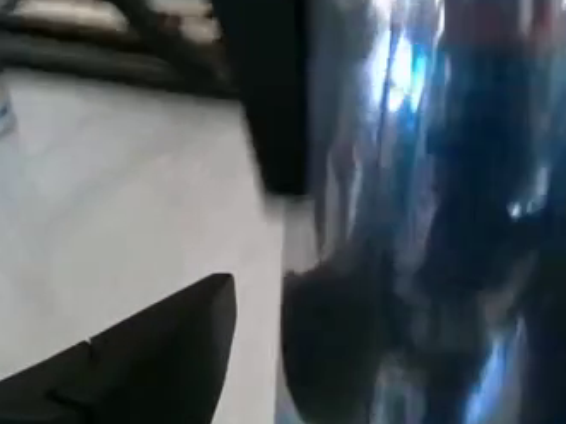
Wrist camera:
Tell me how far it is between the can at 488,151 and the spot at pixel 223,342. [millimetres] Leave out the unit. 62
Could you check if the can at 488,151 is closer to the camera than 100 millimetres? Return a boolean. True
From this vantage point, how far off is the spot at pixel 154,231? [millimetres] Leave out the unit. 365
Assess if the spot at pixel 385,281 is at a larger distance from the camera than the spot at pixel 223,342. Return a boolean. False
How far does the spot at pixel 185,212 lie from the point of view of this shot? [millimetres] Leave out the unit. 379
